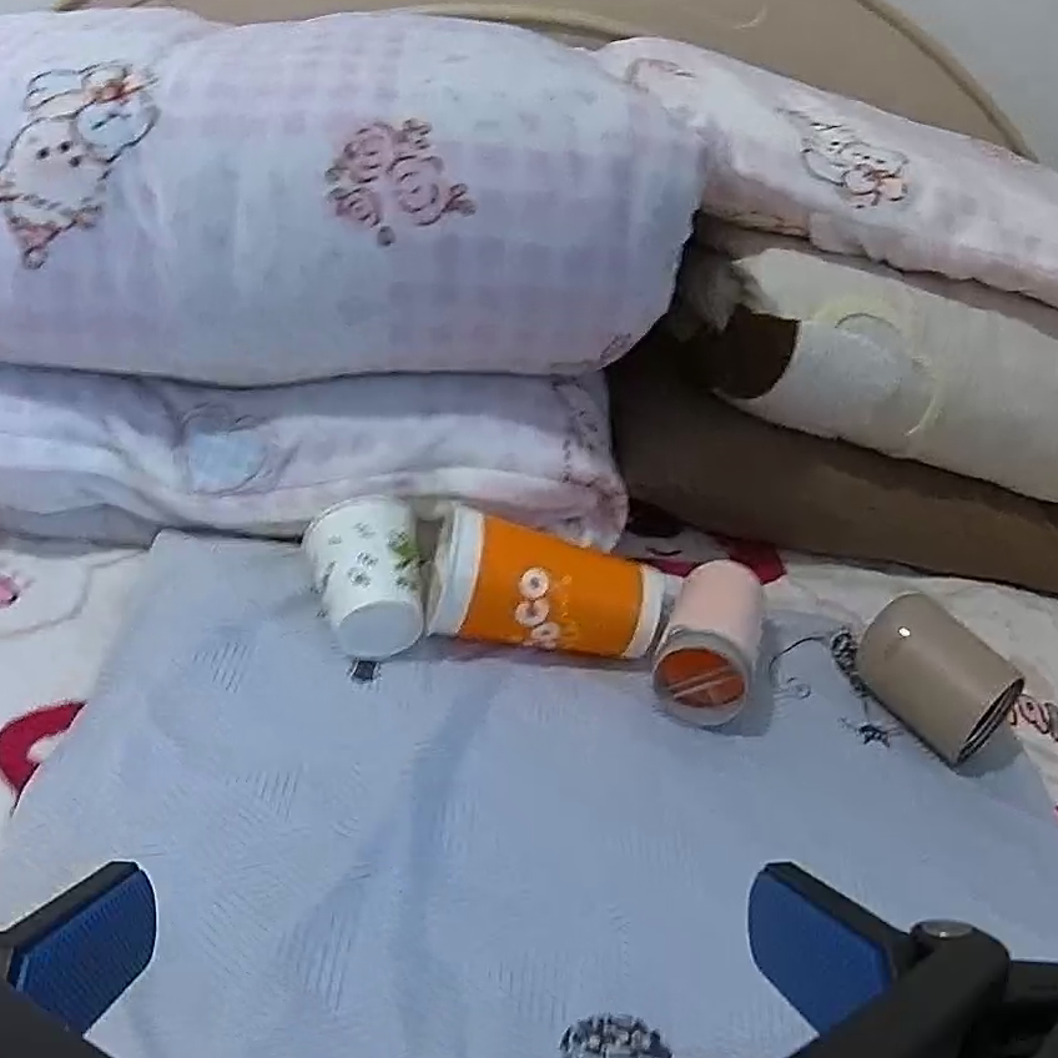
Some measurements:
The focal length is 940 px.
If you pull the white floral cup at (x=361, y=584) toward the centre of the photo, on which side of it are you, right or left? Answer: right
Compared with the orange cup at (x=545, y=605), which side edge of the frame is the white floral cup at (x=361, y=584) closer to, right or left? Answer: left
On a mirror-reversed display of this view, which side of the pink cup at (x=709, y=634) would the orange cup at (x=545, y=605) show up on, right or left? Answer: right
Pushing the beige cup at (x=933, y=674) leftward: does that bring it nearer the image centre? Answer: yes
